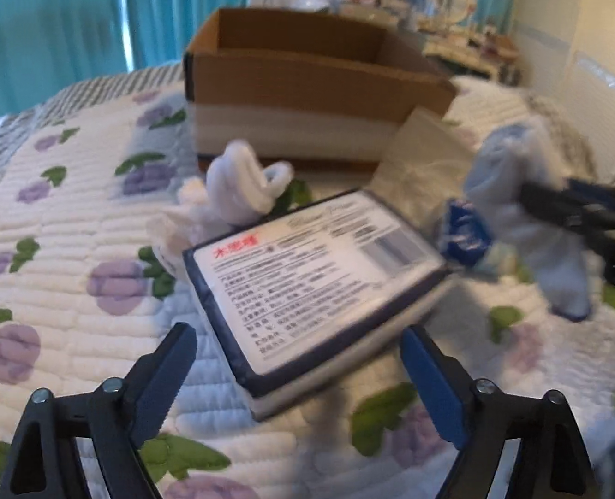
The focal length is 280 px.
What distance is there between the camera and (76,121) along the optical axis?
268mm

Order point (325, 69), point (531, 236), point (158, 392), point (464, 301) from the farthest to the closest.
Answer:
point (464, 301) → point (325, 69) → point (531, 236) → point (158, 392)

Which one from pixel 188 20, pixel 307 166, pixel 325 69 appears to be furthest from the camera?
pixel 188 20

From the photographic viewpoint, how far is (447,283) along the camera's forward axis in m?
0.127

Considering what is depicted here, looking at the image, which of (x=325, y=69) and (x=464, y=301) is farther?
(x=464, y=301)

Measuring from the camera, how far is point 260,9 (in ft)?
0.792

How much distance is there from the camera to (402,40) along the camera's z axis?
0.256 meters

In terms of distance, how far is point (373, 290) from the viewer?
11.3cm

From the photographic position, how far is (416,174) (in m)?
0.218

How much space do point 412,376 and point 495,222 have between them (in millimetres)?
101

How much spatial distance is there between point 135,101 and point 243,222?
1.068 feet

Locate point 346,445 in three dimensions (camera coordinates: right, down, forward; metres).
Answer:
(0.020, 0.098, 0.116)

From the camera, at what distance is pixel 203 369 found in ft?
0.438

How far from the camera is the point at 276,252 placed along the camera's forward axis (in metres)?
0.124

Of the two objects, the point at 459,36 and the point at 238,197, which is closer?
the point at 238,197

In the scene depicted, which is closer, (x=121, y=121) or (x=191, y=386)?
(x=191, y=386)

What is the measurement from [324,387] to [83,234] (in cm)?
20.6

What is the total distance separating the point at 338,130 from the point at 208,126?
0.100m

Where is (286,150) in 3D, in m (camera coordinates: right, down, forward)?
(-0.016, -0.079, 0.219)

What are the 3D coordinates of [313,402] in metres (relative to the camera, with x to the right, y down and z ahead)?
(0.003, 0.078, 0.130)

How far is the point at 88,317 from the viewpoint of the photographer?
135 mm

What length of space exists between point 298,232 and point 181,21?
220.7 cm

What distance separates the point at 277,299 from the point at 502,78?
2533mm
